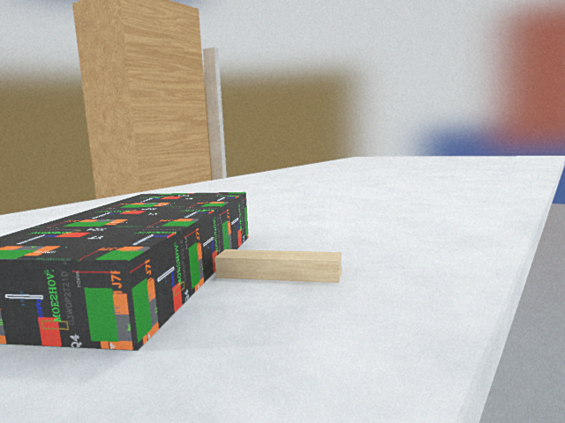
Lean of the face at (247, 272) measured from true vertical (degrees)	0°
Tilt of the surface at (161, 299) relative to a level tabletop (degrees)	90°
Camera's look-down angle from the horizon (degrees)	11°
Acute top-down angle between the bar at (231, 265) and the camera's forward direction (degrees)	76°
